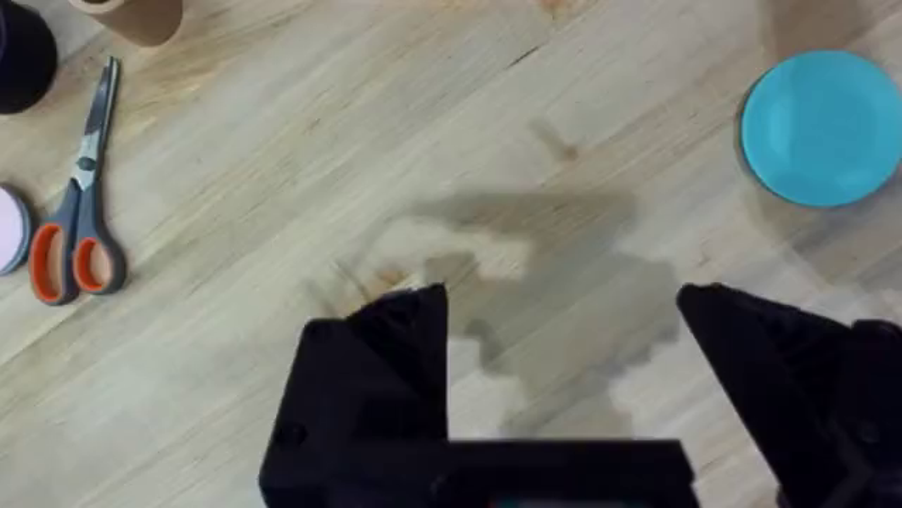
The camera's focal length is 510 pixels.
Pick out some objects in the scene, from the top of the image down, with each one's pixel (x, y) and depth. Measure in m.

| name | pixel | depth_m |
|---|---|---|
| turquoise round lid | [819, 129] | 0.381 |
| gray and orange scissors | [73, 251] | 0.423 |

